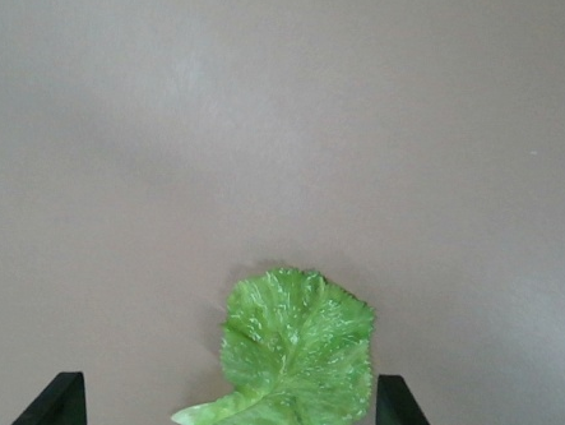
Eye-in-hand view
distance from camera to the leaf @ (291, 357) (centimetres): 36.2
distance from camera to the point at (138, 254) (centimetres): 38.1
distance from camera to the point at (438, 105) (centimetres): 36.0
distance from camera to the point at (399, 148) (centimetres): 36.3
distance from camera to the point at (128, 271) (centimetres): 38.2
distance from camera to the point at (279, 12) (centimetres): 36.6
